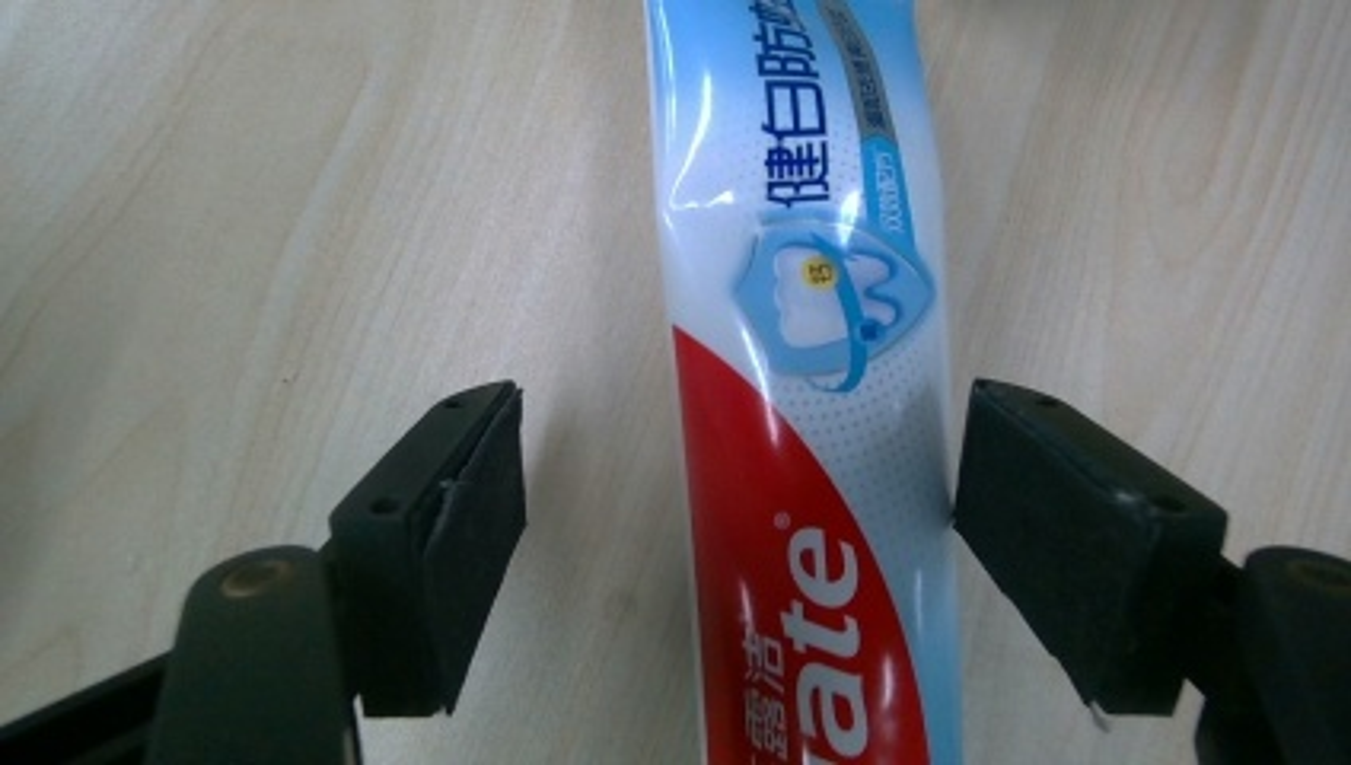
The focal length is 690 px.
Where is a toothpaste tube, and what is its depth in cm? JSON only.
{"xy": [801, 215], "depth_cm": 11.2}
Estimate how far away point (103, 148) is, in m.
0.124
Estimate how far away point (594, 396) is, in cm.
12.9
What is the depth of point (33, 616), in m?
0.118
